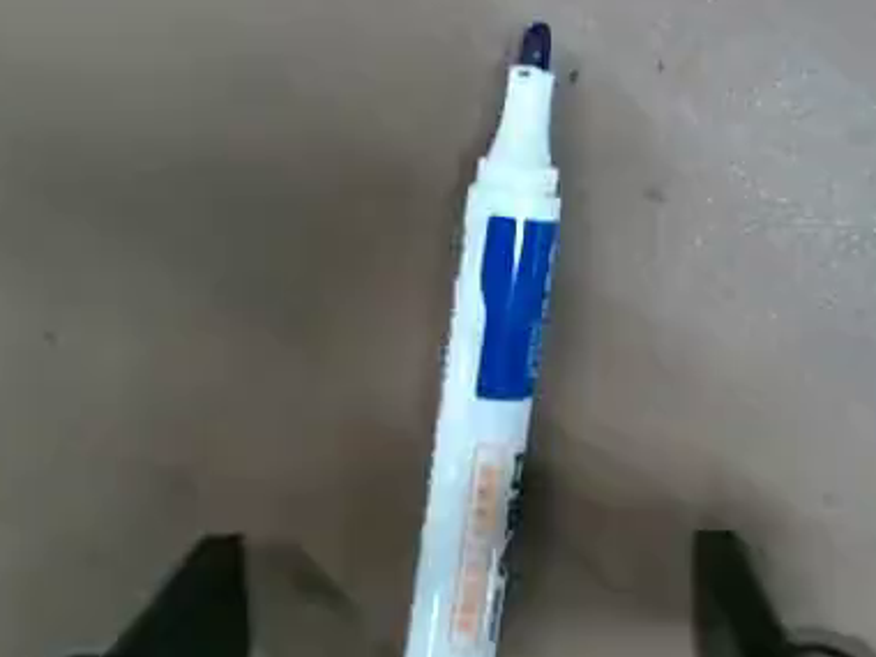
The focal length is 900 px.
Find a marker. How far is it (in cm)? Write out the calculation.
Position in the image: (487, 443)
Edge pixels: (438, 407), (531, 420)
Apparent size = √((531 − 438)² + (420 − 407)²) = 94 px
Real size ≈ 1.5 cm
Depth = focal length × real size / apparent size = 900 × 1.5 / 94 = 14.4 cm
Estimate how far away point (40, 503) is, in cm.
15.3
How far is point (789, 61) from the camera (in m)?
0.144
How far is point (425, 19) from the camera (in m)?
0.145
